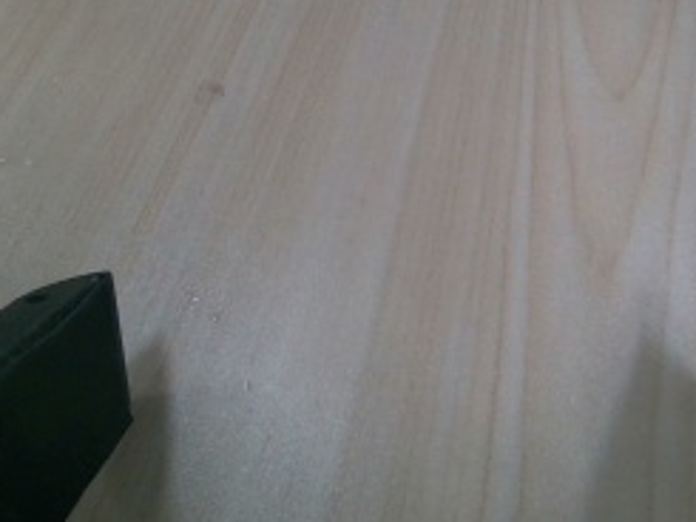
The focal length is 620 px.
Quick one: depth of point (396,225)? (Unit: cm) About 11 centimetres
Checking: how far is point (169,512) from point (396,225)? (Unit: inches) About 2 inches
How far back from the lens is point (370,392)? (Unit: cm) About 10 centimetres
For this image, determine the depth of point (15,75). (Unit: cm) About 13 centimetres
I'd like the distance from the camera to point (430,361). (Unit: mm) About 99 millimetres
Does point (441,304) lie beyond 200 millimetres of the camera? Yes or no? No
